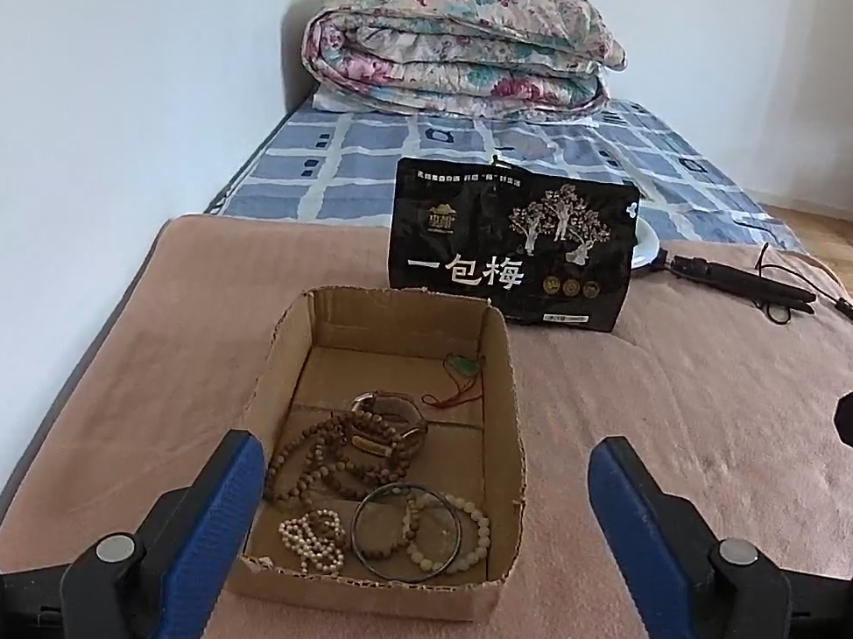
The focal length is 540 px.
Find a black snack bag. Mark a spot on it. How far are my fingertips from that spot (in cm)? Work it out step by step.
Where the fingertips would meet: at (419, 439), depth ≈ 13.1 cm
Black snack bag: at (532, 243), depth ≈ 50.7 cm
Forward = object depth − fingertip depth = 50.7 − 13.1 = 37.6 cm
Right of the fingertips ≈ 10.8 cm
Down from the fingertips ≈ -8.8 cm
Distance = √(forward² + right² + down²) = √(37.6² + 10.8² + (-8.8)²) = 40.1 cm
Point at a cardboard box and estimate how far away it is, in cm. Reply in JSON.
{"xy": [342, 342], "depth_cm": 47.8}
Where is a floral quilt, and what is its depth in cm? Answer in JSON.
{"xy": [450, 45], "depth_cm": 112.2}
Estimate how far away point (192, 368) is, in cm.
44.7
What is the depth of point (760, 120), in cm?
163.3
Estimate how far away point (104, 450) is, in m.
0.359
